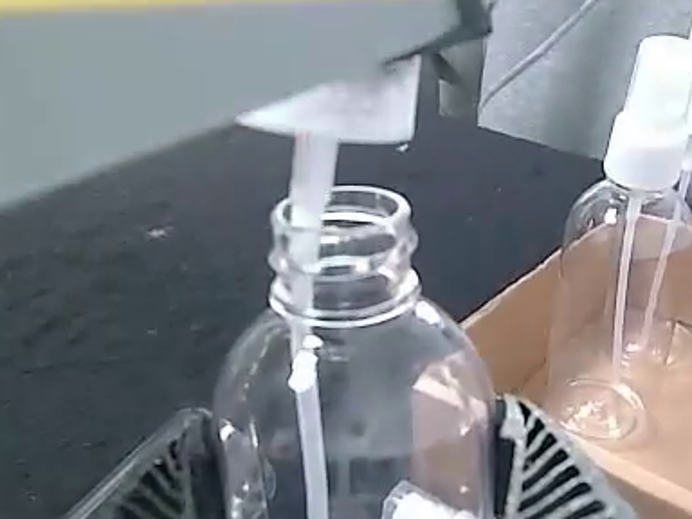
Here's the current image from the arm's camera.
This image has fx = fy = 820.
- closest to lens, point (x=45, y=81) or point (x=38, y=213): Point (x=45, y=81).
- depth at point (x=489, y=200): 467 millimeters.
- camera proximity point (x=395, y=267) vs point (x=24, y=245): Point (x=395, y=267).
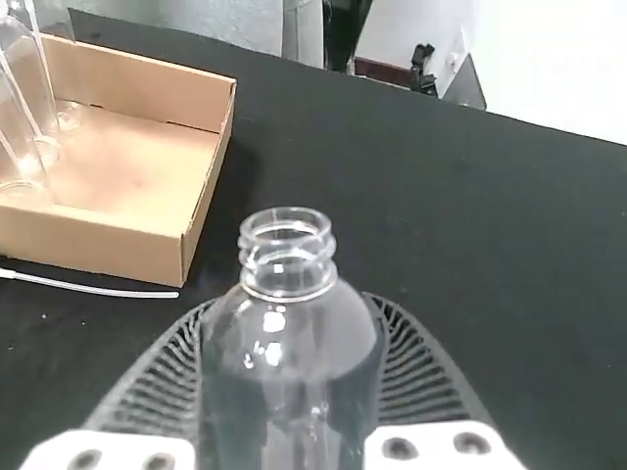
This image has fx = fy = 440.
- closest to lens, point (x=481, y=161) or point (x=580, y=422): Point (x=580, y=422).
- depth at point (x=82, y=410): 219 millimeters.
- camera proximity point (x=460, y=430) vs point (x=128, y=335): Point (x=460, y=430).
